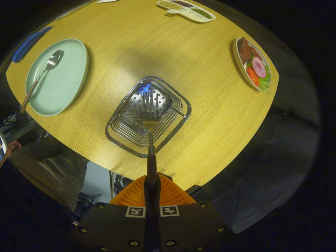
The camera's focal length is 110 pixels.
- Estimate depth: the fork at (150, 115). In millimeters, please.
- I'd say 223 mm.
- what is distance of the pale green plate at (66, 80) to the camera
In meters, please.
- Estimated at 0.150 m.
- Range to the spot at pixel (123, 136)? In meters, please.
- That's 0.232 m.
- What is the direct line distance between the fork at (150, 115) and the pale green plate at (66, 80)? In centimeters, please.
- approx 20.8 cm
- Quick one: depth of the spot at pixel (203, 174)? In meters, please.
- It's 0.355 m away.
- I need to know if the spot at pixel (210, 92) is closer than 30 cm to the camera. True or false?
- True
